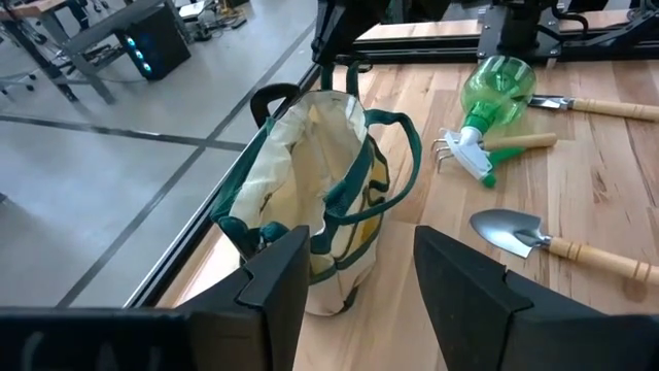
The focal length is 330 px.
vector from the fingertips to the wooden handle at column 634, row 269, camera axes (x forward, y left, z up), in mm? (179, -255, -52)
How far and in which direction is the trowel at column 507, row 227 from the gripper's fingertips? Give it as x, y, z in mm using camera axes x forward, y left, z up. (251, -181, -23)
